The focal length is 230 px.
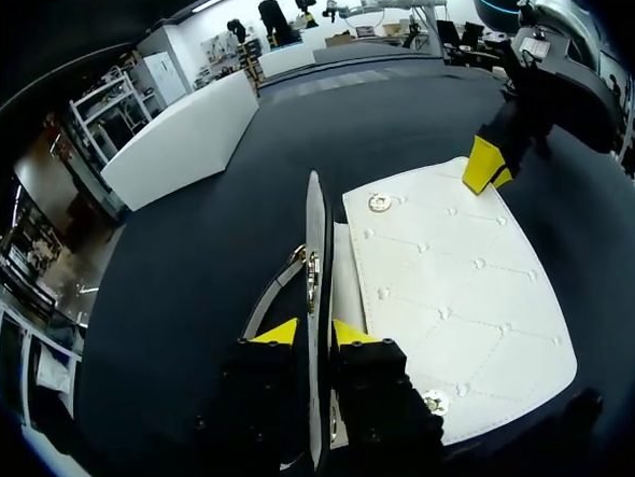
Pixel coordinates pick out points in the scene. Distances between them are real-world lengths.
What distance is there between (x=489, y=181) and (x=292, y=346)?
180 mm

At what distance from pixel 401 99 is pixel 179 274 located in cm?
56.5

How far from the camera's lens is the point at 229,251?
0.847 ft

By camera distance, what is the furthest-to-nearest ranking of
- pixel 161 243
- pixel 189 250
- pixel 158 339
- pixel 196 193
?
pixel 196 193 → pixel 161 243 → pixel 189 250 → pixel 158 339

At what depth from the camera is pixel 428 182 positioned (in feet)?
0.56

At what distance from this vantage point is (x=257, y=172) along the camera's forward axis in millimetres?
357

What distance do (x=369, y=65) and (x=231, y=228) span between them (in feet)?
3.60

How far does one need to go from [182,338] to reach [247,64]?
5515mm

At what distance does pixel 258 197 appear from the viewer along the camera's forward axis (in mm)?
311

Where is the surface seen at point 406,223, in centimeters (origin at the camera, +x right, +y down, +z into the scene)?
(6.6, -1.1, 15.9)

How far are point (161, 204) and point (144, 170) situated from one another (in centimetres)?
8.5

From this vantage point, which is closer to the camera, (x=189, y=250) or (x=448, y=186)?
(x=448, y=186)

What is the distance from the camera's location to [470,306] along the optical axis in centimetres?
10.6

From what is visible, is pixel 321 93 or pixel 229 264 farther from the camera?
pixel 321 93

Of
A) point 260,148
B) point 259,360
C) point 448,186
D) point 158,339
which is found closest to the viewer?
point 259,360

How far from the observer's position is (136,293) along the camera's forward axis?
257mm

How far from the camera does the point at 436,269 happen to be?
0.13 metres

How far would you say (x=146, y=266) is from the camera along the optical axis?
288mm

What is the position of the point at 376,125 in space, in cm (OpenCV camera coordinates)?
(10.8, -20.7, 37.1)

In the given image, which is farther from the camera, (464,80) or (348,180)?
(464,80)

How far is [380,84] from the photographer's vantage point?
54.5 cm

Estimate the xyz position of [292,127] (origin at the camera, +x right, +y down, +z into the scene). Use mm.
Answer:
(-54, -238, 448)

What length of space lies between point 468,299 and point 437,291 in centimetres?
2.1
